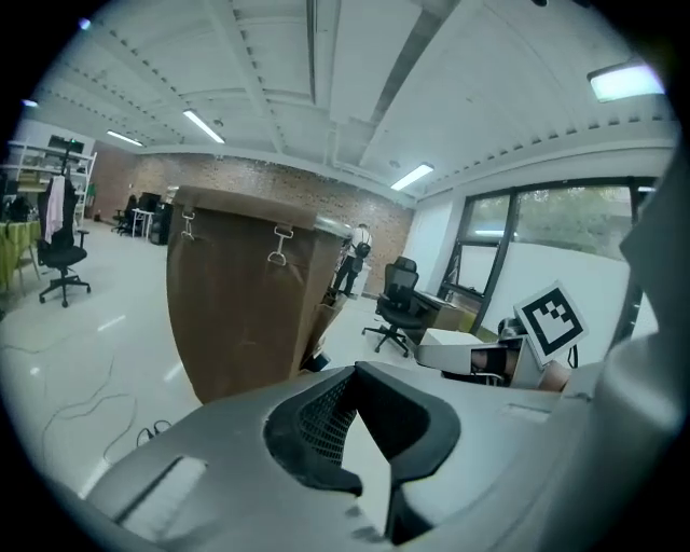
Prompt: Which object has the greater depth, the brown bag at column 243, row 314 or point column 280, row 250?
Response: the brown bag at column 243, row 314

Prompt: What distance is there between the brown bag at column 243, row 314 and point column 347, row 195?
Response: 372.7 centimetres

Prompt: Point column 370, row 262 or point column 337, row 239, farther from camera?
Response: point column 370, row 262

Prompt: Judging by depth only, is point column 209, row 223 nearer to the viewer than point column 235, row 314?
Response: yep

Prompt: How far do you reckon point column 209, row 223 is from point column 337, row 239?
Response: 23.3 centimetres

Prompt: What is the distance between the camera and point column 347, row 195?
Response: 346.0 centimetres

